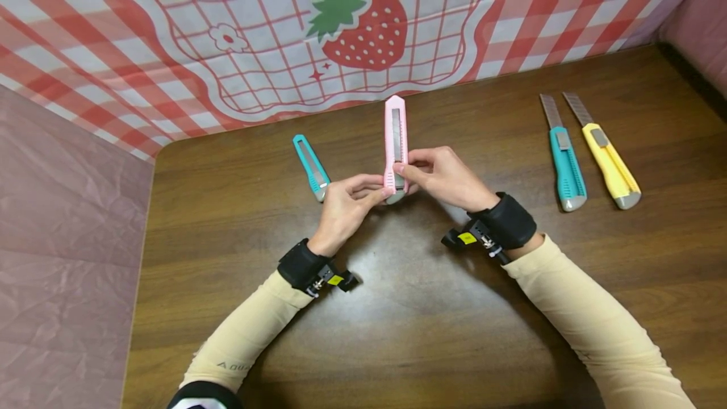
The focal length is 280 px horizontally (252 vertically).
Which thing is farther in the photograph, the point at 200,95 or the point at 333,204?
the point at 200,95

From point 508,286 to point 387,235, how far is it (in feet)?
0.617

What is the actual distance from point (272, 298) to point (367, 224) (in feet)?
0.619

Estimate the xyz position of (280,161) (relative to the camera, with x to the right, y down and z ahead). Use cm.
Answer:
(-14.5, -8.9, 52.5)

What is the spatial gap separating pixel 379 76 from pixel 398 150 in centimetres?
20.3

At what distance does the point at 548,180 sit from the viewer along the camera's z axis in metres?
0.436

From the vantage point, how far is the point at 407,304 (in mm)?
400

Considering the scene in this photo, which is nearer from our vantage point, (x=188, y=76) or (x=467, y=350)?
(x=467, y=350)

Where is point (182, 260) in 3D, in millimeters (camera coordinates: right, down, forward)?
(-300, 109, 473)

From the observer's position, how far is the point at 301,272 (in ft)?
1.144

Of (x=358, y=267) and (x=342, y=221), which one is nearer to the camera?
(x=342, y=221)

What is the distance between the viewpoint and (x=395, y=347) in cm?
38.4

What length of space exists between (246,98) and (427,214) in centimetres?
38.9

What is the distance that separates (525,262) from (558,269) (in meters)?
0.033

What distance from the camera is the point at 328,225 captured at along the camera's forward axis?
1.169 feet

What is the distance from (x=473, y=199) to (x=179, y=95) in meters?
0.495

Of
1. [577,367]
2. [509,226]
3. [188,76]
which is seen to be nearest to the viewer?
[509,226]

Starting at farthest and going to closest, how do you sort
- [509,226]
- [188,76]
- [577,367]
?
[188,76]
[577,367]
[509,226]

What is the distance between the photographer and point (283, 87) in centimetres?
47.4

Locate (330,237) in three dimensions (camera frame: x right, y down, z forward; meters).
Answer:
(-0.034, 0.048, 0.350)

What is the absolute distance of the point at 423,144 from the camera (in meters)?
0.485

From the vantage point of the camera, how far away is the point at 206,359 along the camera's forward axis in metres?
0.332

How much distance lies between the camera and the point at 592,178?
426 mm
